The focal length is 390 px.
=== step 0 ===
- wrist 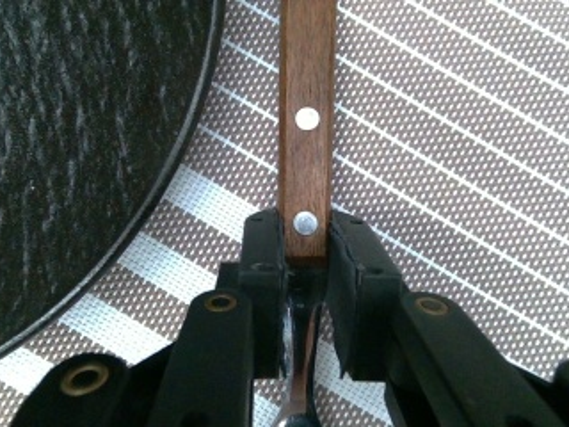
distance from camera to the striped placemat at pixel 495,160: 4.6 inches
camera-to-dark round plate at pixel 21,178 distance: 3.7 inches
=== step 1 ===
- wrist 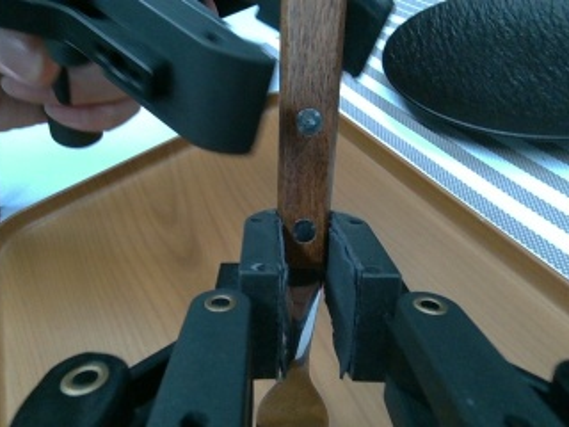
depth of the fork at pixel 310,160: 3.2 inches
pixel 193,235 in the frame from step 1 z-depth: 9.5 inches
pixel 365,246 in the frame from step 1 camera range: 3.2 inches
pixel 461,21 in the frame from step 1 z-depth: 13.3 inches
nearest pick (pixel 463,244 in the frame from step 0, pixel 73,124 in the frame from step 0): Pixel 73,124 in the frame from step 0
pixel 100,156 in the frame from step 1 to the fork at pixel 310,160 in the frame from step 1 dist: 11.3 inches
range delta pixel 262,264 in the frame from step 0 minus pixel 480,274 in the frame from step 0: -1.7 inches
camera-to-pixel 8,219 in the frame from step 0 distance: 3.6 inches
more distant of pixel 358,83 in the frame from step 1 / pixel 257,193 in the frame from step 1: Pixel 358,83 in the frame from step 1
